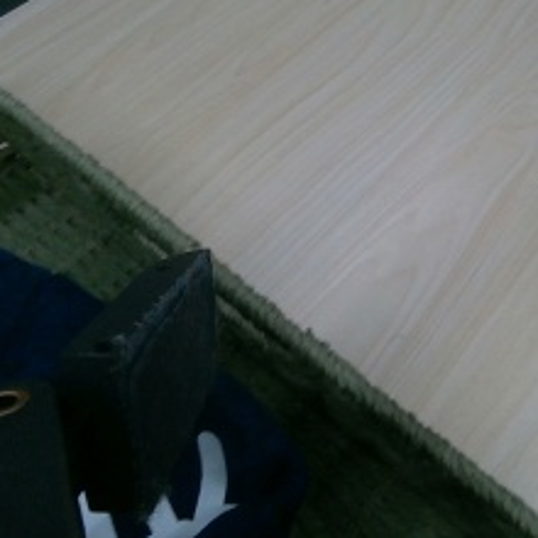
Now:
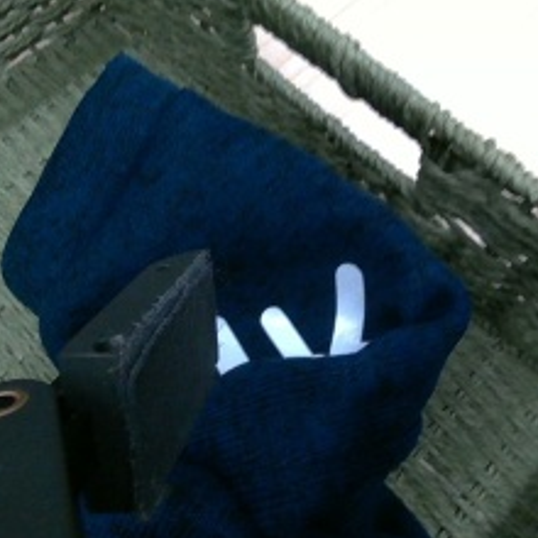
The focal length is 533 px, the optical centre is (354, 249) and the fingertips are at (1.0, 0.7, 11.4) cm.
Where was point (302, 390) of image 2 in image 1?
out of view
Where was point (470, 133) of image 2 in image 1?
[288, 325]
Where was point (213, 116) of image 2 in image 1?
[76, 304]
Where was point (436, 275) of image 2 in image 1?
[274, 449]
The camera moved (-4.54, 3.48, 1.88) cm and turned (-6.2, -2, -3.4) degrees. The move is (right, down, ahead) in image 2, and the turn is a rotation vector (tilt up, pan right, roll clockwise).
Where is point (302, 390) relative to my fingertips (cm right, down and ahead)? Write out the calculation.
Match in image 1: out of view, so can't triangulate
Depth ≈ 13.4 cm
Right of the camera = (x − centre x) × depth ÷ focal length = (302 − 354) × 13.4 ÷ 533 = -1.3 cm
Down from the camera = (y − centre y) × depth ÷ focal length = (390 − 249) × 13.4 ÷ 533 = 3.5 cm
Offset = (right, down, depth) − fingertips = (-1.3, 3.5, 13.4) − (1.0, 0.7, 11.4) = (-2.3, 2.8, 2.0) cm
Between the fingers? no
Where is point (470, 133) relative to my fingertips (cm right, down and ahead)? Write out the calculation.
Match in image 1: (288, 325)
Lens distortion: small
With the camera's turn undone = (288, 325) rotated by (6.2, 2, 3.4) degrees = (305, 263)
Shift in x = 305 − 470 = -165 px
Pixels from centre = 305 − 354 = -49 px
Depth = (focal length × move right − pixels from centre × move ahead) ÷ shift = (533 × (-4.54) − (-49) × 1.88) ÷ (-165) = (-2419.82 − (-92.12)) ÷ (-165) = -2327.7 ÷ (-165) = 14.1 cm
Right of the camera = (x − centre x) × depth ÷ focal length = (470 − 354) × 14.1 ÷ 533 = 3.1 cm
Down from the camera = (y − centre y) × depth ÷ focal length = (133 − 249) × 14.1 ÷ 533 = -3.1 cm
Offset = (right, down, depth) − fingertips = (3.1, -3.1, 14.1) − (1.0, 0.7, 11.4) = (2.1, -3.8, 2.7) cm
Between the fingers? no
